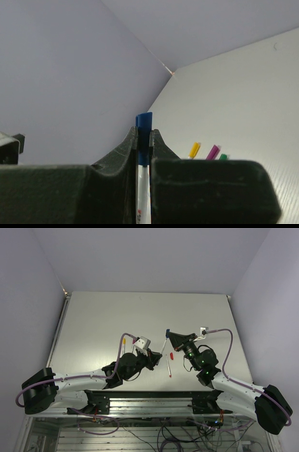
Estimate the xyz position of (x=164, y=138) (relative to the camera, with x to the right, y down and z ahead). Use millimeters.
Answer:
(48, 86, 602)

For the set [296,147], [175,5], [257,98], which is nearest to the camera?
[296,147]

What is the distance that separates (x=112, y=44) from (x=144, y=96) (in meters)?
0.270

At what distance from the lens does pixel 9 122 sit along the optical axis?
0.641 m

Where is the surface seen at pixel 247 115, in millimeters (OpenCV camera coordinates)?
(220, 9, 415)

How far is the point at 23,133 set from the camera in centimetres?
65.8

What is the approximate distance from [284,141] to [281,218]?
0.364 m

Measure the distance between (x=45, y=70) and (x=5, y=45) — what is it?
0.136 metres

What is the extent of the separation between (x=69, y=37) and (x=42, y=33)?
0.305ft

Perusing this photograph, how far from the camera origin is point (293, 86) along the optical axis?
0.375 meters

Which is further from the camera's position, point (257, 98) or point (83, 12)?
point (83, 12)

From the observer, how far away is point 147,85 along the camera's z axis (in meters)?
0.909

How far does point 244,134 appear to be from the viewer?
391 millimetres

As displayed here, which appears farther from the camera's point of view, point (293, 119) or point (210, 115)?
point (210, 115)

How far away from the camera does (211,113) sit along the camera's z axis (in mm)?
512

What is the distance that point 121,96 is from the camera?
841mm

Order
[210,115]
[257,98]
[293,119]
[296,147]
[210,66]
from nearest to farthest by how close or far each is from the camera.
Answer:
[296,147] → [293,119] → [257,98] → [210,115] → [210,66]

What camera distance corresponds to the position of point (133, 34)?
0.877 meters

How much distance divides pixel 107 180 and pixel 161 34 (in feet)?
2.678

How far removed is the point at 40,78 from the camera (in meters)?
0.686

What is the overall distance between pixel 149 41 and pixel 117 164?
0.857 metres

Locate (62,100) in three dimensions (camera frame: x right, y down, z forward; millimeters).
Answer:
(-329, -45, 722)

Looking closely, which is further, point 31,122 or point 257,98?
point 31,122
